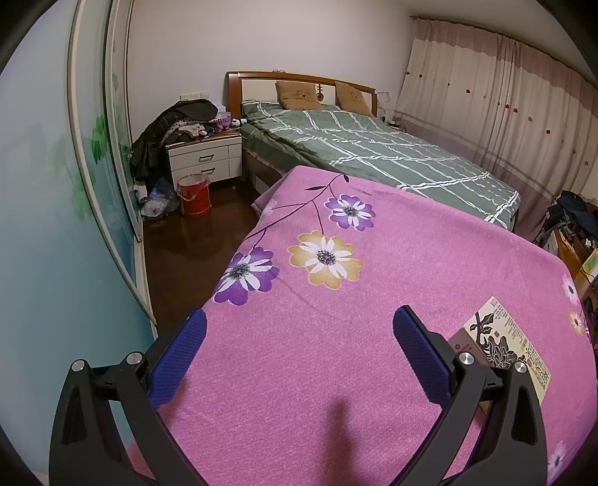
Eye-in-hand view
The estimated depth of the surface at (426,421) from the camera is 10.4 cm.
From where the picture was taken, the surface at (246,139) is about 163.9 cm away.
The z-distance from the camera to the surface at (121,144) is 109.8 cm.
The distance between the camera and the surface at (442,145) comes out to 246.1 cm.
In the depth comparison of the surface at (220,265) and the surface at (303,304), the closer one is the surface at (303,304).
